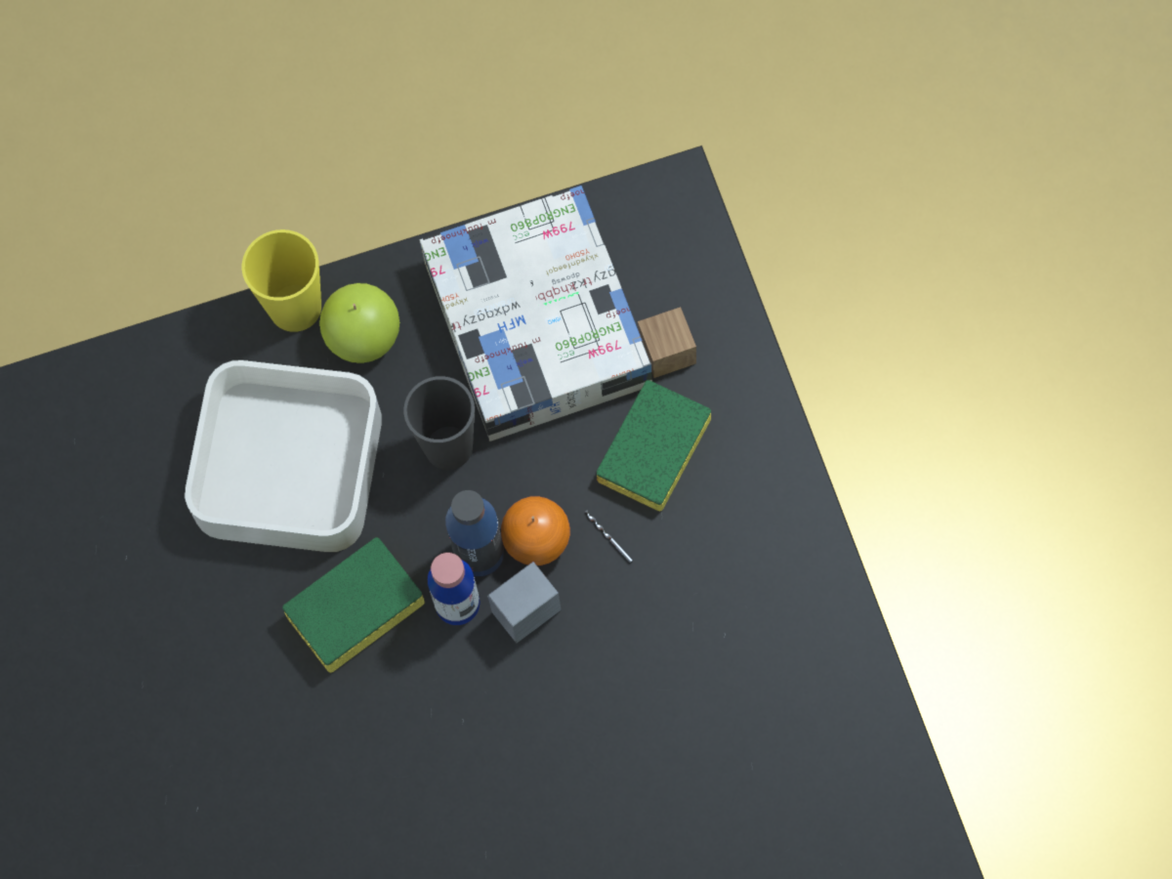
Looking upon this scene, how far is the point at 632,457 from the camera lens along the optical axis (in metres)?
2.661

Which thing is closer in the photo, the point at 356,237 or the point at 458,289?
the point at 458,289

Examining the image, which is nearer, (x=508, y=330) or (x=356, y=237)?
(x=508, y=330)

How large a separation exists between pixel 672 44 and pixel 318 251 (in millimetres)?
540

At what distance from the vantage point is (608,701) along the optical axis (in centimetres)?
260.2

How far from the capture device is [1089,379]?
3.404 m

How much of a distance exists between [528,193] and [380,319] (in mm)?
878

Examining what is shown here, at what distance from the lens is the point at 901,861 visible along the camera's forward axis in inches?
99.91

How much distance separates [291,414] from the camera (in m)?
2.715

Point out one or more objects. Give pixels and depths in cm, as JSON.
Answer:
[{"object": "sponge", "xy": [354, 605], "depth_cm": 261.3}]

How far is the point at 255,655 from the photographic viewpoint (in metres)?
2.633

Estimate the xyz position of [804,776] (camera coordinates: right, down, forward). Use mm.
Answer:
(205, 317, 2569)

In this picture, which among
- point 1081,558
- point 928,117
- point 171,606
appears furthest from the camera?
point 928,117

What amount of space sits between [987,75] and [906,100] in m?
0.111

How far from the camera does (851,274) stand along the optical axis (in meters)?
3.467

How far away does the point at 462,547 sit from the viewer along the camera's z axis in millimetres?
2572

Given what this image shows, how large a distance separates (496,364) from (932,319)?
0.938 metres

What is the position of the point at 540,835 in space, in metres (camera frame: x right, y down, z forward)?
(-0.042, 0.370, 2.560)
